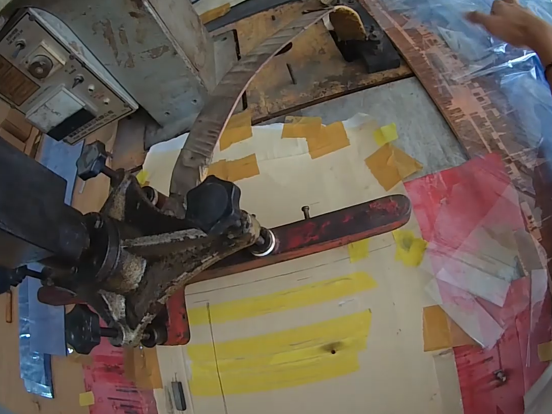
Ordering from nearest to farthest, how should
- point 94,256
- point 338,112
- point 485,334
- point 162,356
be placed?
point 94,256, point 485,334, point 162,356, point 338,112

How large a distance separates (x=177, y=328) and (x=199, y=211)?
0.162 m

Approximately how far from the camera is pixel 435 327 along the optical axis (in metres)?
0.258

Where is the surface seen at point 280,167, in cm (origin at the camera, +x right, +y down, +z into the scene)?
(0.6, -4.8, 37.4)

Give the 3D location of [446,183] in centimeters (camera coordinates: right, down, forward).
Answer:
(18.7, -2.4, 30.6)

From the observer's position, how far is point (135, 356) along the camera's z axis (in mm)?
336

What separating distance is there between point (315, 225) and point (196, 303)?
0.177 m

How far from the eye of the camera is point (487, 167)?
0.288 m

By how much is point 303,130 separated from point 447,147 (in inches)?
7.03

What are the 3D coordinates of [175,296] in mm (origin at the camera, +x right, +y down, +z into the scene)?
(-103, 92, 301)

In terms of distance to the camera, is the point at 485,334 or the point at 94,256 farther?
the point at 485,334

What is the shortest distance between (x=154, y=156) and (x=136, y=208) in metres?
0.220

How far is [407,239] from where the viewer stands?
0.300 meters

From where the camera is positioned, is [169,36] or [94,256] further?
[169,36]

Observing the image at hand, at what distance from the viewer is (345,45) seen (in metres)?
0.407

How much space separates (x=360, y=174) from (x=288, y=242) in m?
0.130

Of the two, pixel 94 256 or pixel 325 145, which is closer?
pixel 94 256

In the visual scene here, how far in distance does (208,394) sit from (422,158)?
0.359m

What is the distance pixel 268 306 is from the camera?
0.318m

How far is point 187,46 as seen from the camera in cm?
37.3

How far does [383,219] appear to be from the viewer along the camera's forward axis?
25.4cm

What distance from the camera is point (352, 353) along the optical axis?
0.900ft

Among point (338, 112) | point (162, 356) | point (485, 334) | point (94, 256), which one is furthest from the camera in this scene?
point (338, 112)
